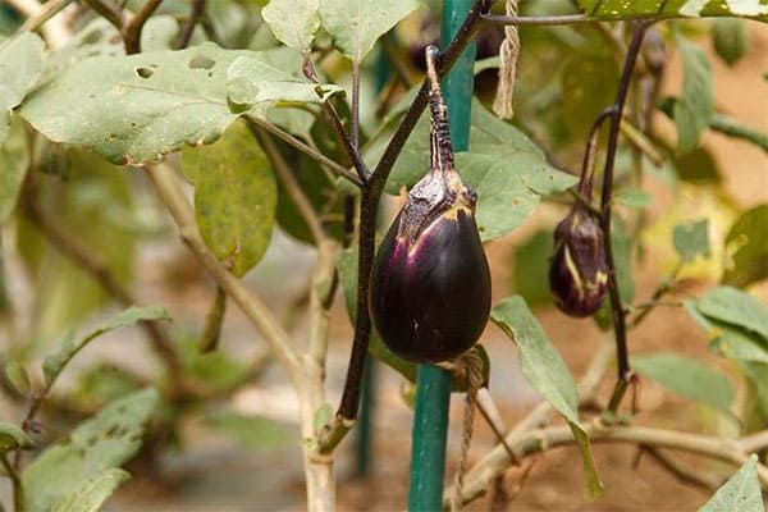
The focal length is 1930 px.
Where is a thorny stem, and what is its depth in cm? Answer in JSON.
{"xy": [608, 210], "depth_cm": 121.6}
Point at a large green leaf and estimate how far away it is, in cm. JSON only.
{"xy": [137, 103], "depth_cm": 104.3}
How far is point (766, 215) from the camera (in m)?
1.393
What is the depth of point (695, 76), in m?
1.350
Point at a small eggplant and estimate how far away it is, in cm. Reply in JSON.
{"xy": [433, 259], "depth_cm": 95.1}
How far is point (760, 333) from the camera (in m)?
1.201
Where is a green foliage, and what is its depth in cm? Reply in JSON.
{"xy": [547, 374], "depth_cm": 106.1}
